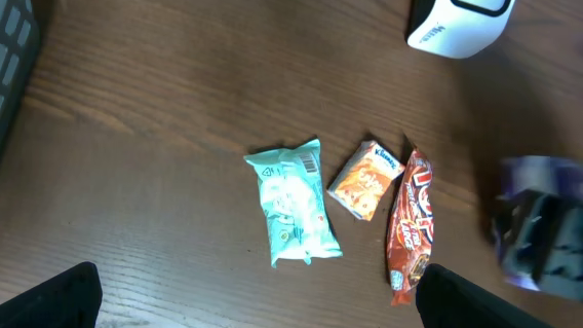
Q: Quick check: fingertips to the green packet at 287,168, along the approach axis, how far? Measure in cm. No need to be exact.
A: 23 centimetres
Q: Lateral offset direction of the green packet at 287,168 relative to the TCP: left or right?
A: Right
